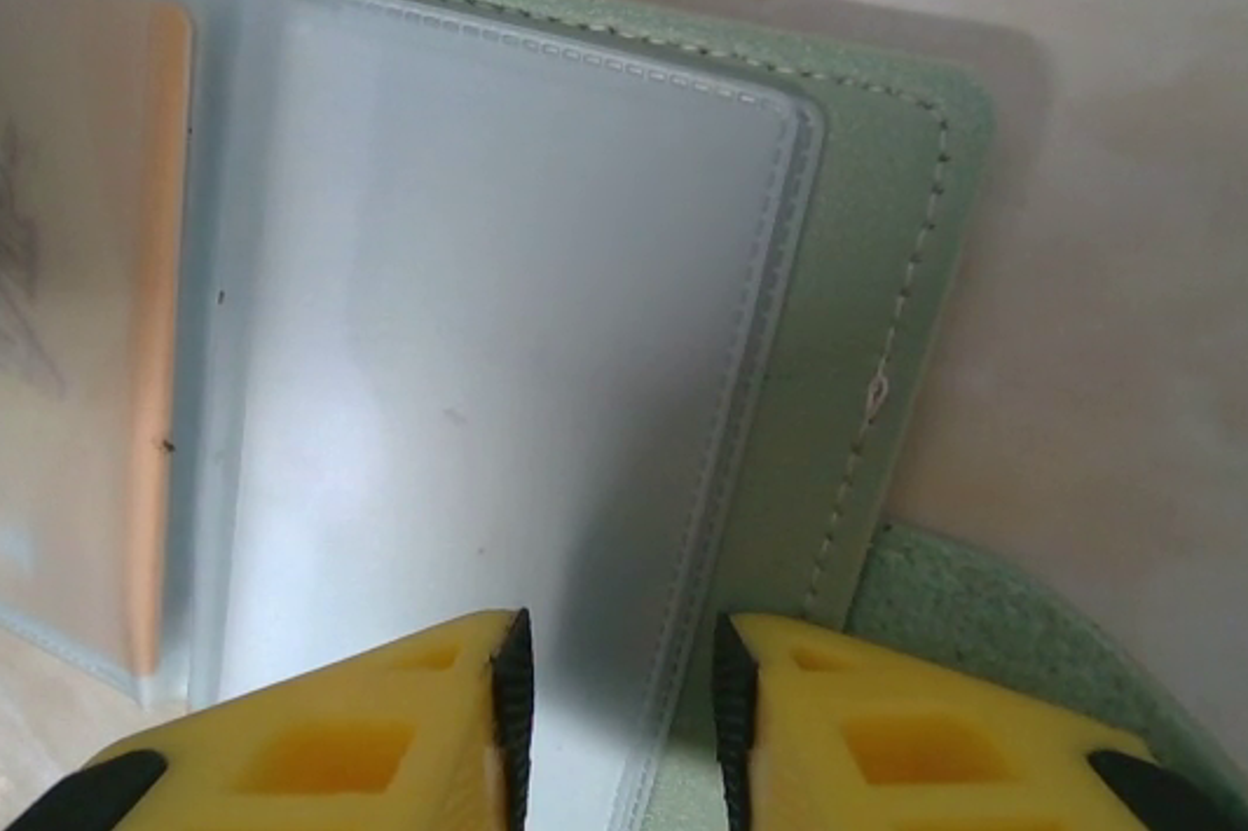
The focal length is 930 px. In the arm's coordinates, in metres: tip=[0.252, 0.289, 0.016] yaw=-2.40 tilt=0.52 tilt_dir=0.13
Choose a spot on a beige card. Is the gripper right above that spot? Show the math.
Beige card: pixel (31, 92)
Where the gripper would land: (634, 648)
Gap right in the image ≈ -0.076 m
Gap up in the image ≈ 0.059 m
Image right, in the arm's axes = (cos(yaw), sin(yaw)) = (cos(-2.40), sin(-2.40)) = (-0.737, -0.675)
Image up, in the arm's axes = (-sin(yaw), cos(yaw)) = (0.675, -0.737)
Move = gap right * image right + gap up * image up = -0.076 * (-0.737, -0.675) + 0.059 * (0.675, -0.737) = (0.096, 0.008) m
New position = tip + move = (0.252, 0.289) + (0.096, 0.008) = (0.348, 0.297) m
Distance to move = sqrt(0.096^2 + 0.008^2) = 0.096 m
Lined up (within 0.02 m)? 0.096 >= 0.02, so no
